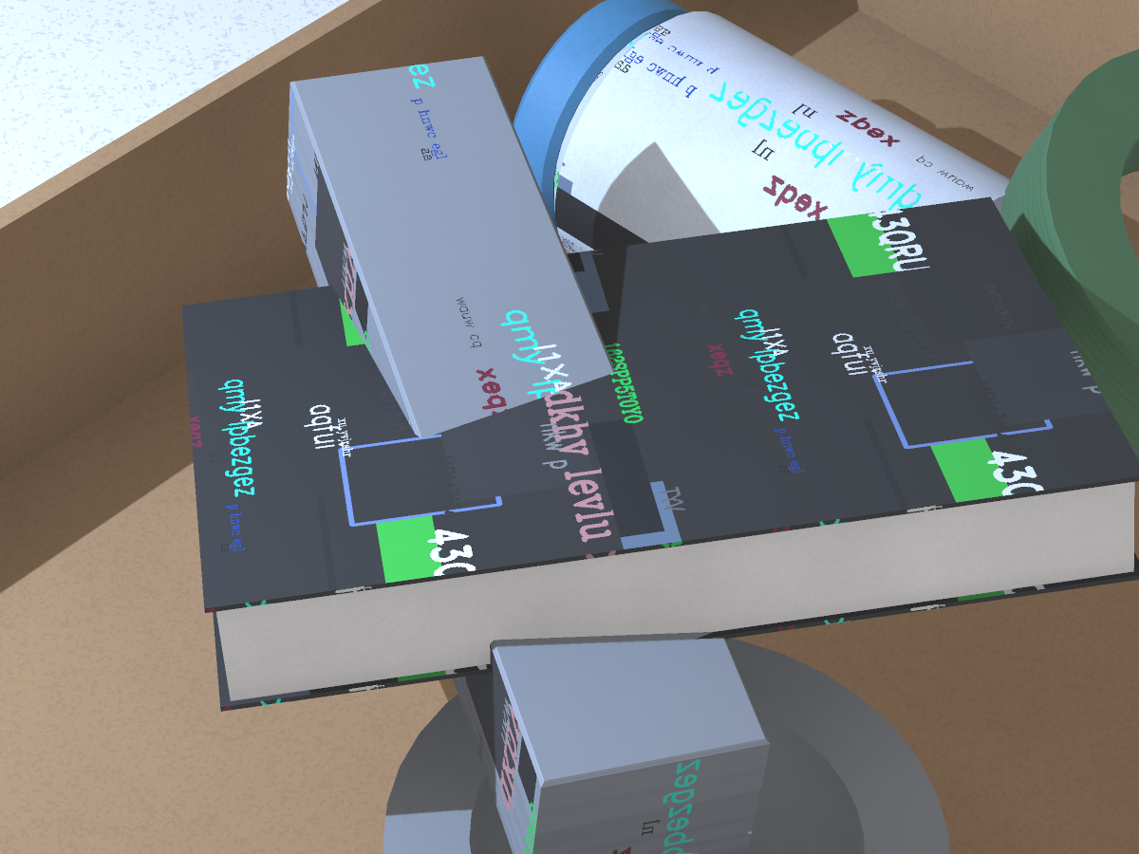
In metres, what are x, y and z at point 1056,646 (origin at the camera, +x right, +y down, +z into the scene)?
(0.109, 0.049, 0.745)

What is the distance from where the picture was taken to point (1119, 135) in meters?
0.74

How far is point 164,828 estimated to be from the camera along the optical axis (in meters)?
0.70

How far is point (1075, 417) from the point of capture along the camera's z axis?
64.6cm

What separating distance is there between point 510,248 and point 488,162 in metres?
0.03

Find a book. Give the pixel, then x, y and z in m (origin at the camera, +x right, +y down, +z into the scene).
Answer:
(662, 473), at (0.018, 0.009, 0.640)

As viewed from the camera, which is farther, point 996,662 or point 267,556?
point 996,662

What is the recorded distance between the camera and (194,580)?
29.51 inches

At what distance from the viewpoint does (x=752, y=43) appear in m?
0.79

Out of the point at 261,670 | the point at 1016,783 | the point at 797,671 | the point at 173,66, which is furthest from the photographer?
the point at 173,66

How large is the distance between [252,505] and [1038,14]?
12.41 inches

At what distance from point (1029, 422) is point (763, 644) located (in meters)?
0.12

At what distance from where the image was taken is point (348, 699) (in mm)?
725

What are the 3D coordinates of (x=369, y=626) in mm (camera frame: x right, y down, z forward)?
(-37, 37, 621)

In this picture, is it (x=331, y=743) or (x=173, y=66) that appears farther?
(x=173, y=66)

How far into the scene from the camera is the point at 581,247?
0.80m

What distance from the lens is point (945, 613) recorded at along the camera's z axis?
0.75 m

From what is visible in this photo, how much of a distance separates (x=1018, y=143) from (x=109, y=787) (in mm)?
312
